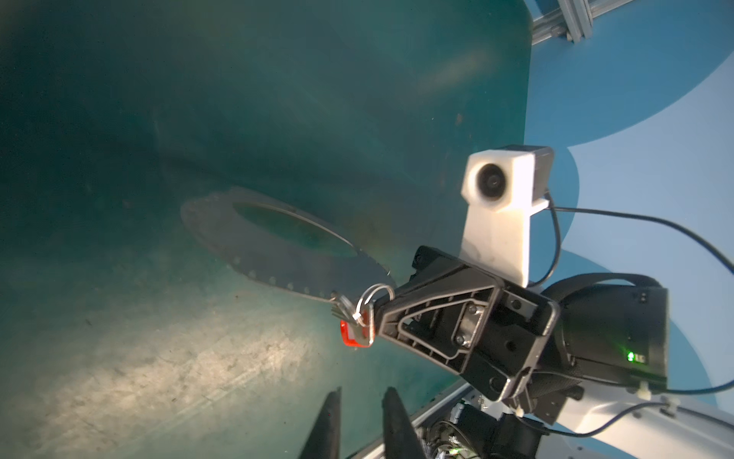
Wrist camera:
The actual distance between the spot at pixel (166,56) and the spot at pixel (123,186) is close to 0.083 m.
Looking at the spot at pixel (403,115) and the spot at pixel (123,186), what sits nearer the lens is the spot at pixel (123,186).
Ranking the spot at pixel (57,59) and the spot at pixel (166,56) by depth, the farther comes out as the spot at pixel (166,56).
The depth of the spot at pixel (519,335) is 0.156 m.
The distance between the lens and the spot at pixel (83,340) is 0.152 m.
The camera sees the spot at pixel (388,373) at a depth of 0.343 m.
